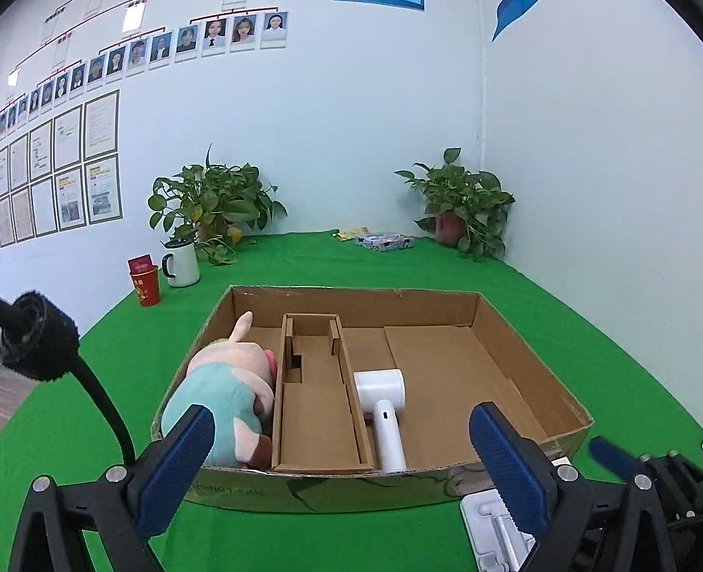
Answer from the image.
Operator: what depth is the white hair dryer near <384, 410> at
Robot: 12.2 in
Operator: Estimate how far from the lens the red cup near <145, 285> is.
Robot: 23.6 in
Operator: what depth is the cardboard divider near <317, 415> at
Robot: 11.3 in
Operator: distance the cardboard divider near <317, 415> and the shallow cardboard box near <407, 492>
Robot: 4.5 in
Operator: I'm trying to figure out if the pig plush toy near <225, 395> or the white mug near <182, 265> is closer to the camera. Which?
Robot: The pig plush toy
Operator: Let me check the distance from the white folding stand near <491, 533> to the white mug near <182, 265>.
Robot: 31.5 in
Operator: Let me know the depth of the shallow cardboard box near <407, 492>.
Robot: 8.8 in
